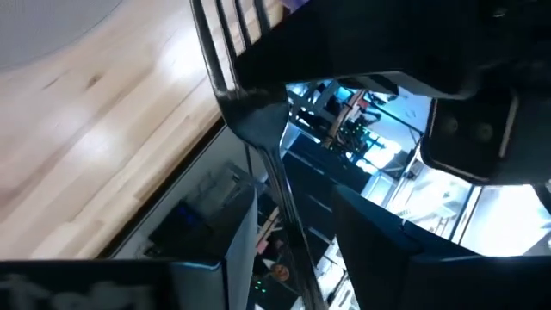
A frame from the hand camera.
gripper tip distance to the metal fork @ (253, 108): 1.6 in
